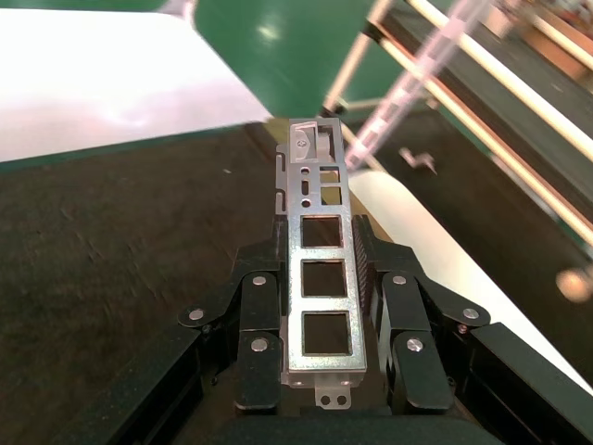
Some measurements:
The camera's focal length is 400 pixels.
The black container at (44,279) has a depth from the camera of 26.6 cm.
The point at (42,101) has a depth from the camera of 48.3 cm.
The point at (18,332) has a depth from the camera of 24.2 cm.
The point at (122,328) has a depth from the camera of 26.9 cm.
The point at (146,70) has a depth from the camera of 59.5 cm.
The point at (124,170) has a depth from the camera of 35.1 cm.
